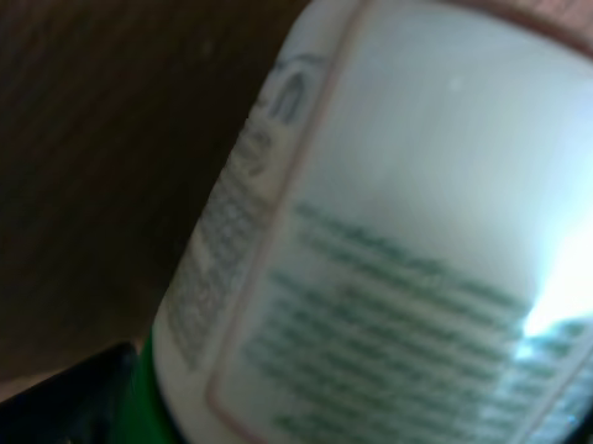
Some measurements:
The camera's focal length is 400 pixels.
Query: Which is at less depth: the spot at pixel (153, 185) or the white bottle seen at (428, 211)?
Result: the white bottle seen at (428, 211)
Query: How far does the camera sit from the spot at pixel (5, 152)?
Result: about 87 mm
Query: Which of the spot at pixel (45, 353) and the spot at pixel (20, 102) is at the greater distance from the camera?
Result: the spot at pixel (45, 353)
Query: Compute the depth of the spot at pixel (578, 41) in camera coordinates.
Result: about 95 mm
